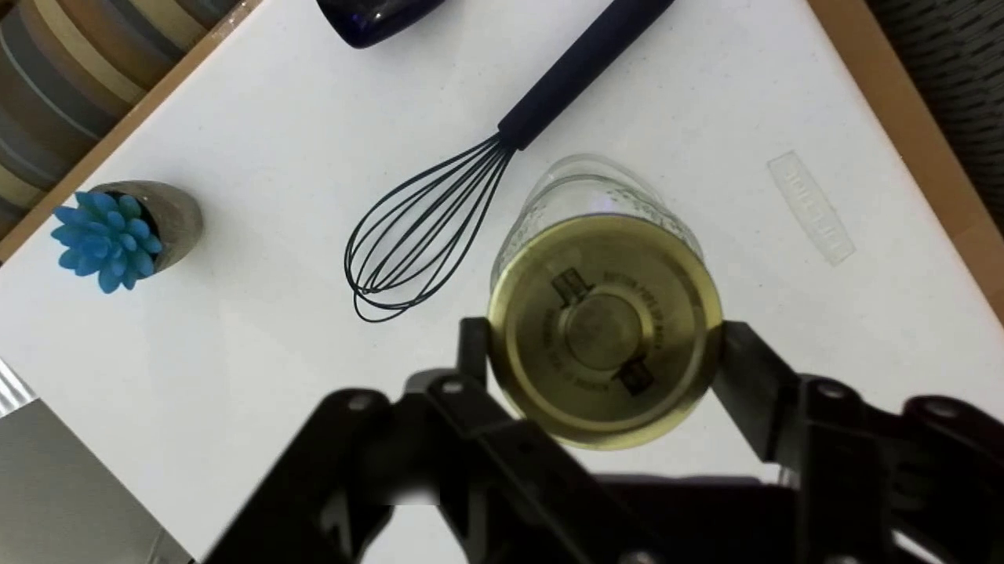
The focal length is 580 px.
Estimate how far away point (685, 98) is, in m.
0.34
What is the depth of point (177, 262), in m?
0.42
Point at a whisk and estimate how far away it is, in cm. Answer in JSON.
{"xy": [412, 236], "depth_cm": 38.6}
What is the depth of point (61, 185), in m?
0.45
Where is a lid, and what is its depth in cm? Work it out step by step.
Pixel: (605, 308)
Edges: (605, 215), (605, 448)
Span in pixels = 448 - 215 = 233 px
Physical span ≈ 6.2 cm
Distance from the camera = focal length * physical span / span in pixels = 580 * 6.2 / 233 = 15.4 cm
